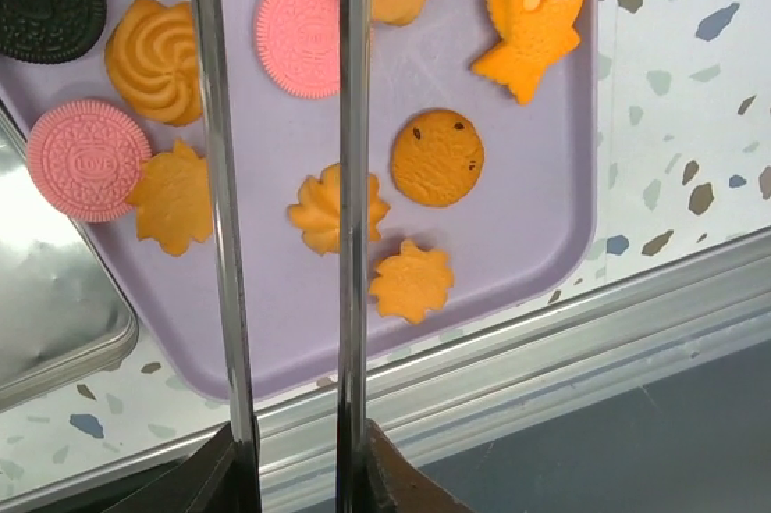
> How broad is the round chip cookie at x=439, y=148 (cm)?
4.2 centimetres
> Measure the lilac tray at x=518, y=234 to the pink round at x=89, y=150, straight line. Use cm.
19.9 centimetres
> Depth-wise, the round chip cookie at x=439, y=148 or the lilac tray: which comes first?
the round chip cookie
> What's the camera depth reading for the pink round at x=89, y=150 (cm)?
19.8 centimetres
